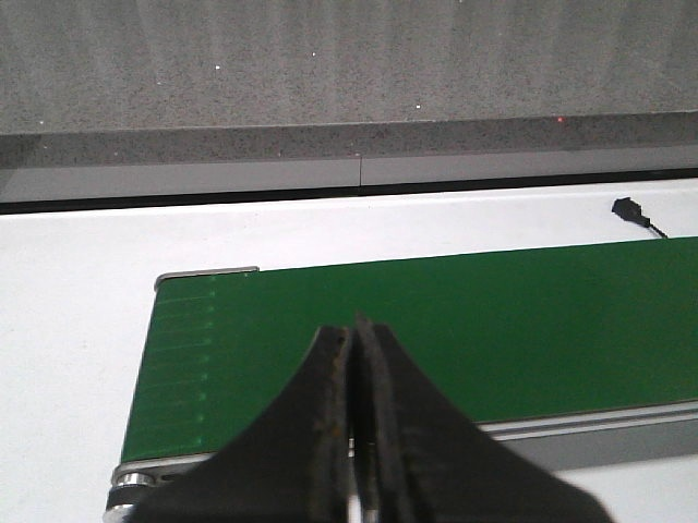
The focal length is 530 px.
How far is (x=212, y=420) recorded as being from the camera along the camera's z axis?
0.326 metres

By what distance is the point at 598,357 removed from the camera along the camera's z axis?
36.2cm

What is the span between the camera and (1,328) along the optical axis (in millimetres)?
463

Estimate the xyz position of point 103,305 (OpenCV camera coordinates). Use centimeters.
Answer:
(-22.3, 6.2, 48.6)

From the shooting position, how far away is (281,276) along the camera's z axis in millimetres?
419

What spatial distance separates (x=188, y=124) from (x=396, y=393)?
51.3 centimetres

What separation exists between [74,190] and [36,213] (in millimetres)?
49

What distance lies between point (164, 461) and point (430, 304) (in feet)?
0.670

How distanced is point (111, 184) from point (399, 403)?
57.6cm

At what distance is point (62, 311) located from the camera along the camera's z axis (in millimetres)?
479

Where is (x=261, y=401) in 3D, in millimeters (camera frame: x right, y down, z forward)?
(-56, 103, 336)

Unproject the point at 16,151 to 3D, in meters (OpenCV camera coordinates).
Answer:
(-0.336, -0.086, 0.545)

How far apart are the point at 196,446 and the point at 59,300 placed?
257 mm

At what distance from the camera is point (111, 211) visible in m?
0.592

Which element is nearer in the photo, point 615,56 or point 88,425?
point 88,425

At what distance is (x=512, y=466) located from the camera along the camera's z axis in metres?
0.065

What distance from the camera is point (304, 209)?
598mm

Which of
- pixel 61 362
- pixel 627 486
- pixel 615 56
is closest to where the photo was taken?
pixel 627 486

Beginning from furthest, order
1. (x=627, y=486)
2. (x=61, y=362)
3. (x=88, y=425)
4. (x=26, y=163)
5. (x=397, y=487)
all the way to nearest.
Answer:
(x=26, y=163)
(x=61, y=362)
(x=88, y=425)
(x=627, y=486)
(x=397, y=487)

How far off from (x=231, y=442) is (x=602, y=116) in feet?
1.992

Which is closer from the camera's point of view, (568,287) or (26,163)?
(568,287)

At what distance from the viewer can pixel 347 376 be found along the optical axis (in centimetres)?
10.2

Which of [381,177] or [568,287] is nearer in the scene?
[568,287]
